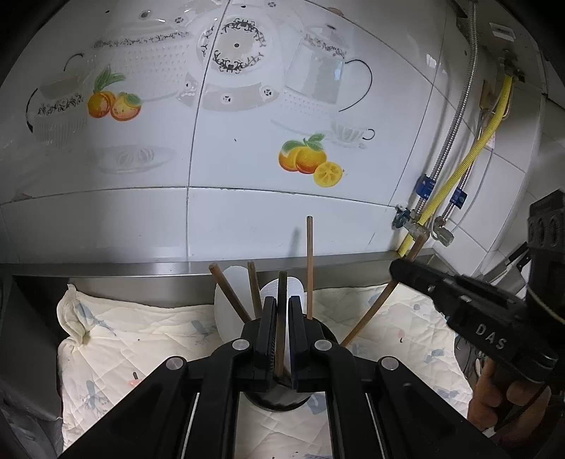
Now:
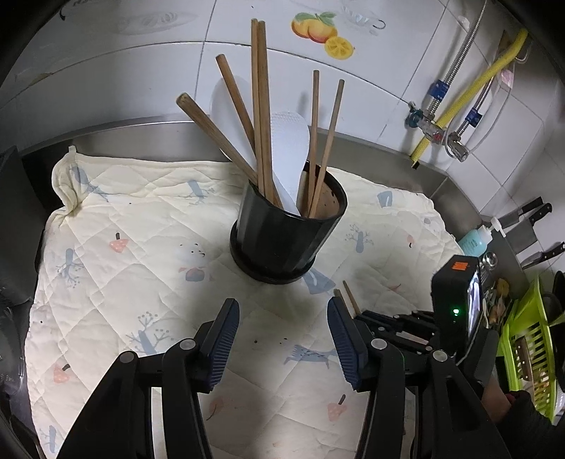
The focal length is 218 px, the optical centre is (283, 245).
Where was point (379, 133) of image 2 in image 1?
[367, 242]
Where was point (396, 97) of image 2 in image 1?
[384, 206]
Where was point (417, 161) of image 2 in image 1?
[404, 255]
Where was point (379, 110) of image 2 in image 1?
[367, 223]
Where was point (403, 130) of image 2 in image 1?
[390, 232]
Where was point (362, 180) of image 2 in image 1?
[352, 291]
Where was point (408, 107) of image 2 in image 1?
[395, 210]
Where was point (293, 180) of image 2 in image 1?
hidden
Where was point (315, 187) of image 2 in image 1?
hidden
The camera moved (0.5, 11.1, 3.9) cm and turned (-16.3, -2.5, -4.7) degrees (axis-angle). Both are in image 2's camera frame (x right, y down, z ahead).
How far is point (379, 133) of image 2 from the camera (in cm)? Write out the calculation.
Match in image 1: (367, 242)
Lens distortion: too large to triangulate
Depth by eye: about 34.9 cm
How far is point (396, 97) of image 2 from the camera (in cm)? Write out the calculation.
Match in image 1: (384, 206)
Lens distortion: too large to triangulate
Depth by eye: about 28.4 cm
